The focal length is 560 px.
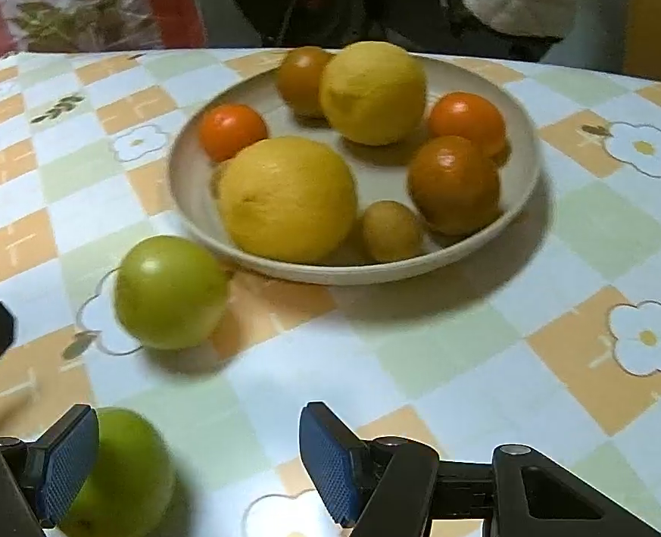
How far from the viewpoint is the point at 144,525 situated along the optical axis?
160mm

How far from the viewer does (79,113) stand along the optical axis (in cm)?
40.5

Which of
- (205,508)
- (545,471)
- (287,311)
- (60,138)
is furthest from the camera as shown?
(60,138)

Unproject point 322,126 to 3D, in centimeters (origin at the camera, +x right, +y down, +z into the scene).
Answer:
(-0.3, -8.5, 33.2)

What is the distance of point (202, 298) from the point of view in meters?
0.214

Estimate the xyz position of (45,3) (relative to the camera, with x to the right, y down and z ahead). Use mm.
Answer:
(-487, -488, 841)

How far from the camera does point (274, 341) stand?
0.770 feet

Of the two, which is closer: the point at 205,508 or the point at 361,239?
the point at 205,508

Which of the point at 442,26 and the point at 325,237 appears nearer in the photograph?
the point at 325,237

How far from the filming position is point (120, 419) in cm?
17.0

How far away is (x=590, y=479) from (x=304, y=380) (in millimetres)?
118

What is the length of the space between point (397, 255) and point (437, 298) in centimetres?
2.6

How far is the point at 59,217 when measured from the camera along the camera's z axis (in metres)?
0.311

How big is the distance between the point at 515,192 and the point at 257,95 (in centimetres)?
17.4

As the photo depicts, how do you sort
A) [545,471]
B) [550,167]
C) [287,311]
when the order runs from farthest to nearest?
[550,167] → [287,311] → [545,471]

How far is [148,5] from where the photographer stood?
0.991 metres

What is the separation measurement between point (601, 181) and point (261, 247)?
7.54 inches

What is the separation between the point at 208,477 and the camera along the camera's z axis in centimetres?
19.3

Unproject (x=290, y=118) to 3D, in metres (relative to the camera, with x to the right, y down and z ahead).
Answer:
(-0.023, -0.092, 0.339)

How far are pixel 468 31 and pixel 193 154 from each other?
806 mm

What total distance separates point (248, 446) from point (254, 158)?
0.372 feet

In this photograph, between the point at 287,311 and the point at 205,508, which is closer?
the point at 205,508

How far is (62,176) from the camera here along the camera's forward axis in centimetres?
34.2
